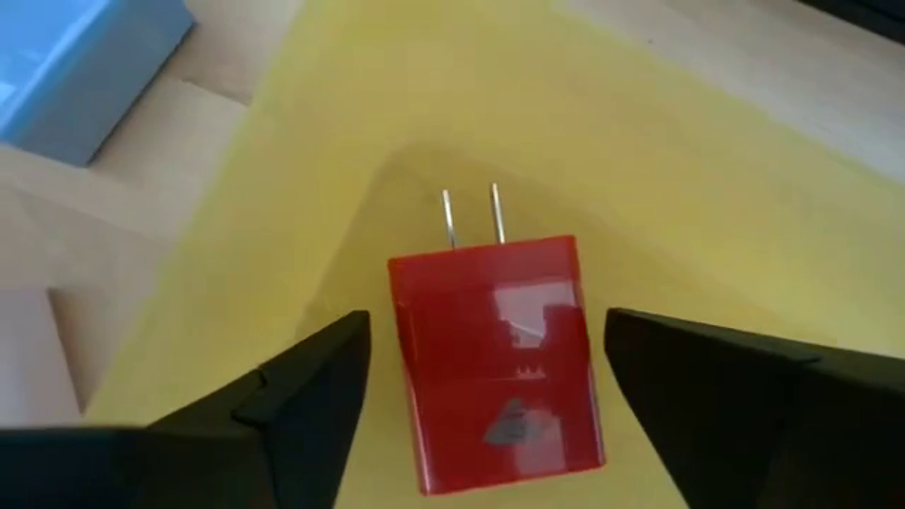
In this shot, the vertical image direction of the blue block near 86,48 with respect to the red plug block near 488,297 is up.
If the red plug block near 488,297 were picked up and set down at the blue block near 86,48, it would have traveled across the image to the left.
